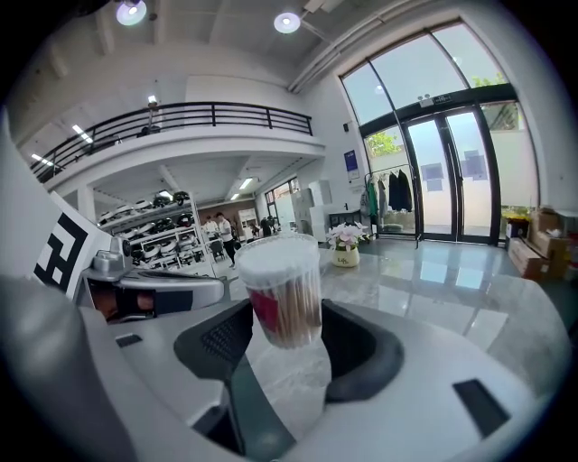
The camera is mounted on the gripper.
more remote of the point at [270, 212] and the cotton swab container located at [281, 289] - the point at [270, 212]
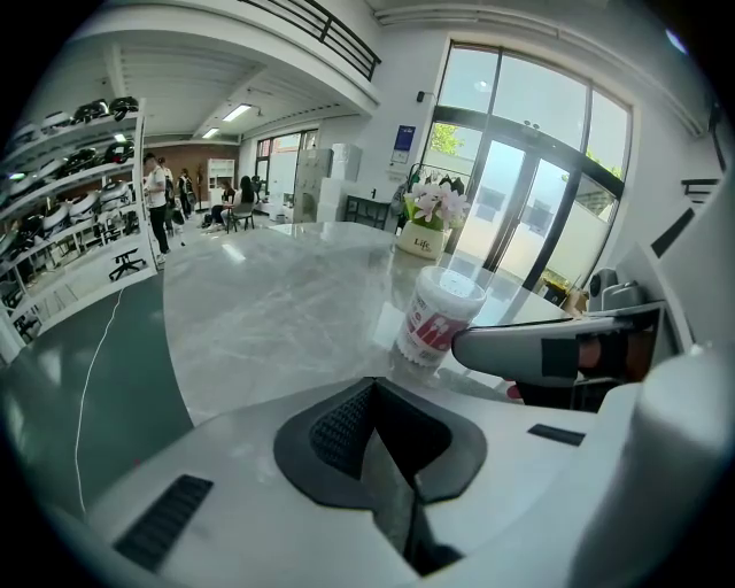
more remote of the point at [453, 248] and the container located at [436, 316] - the point at [453, 248]
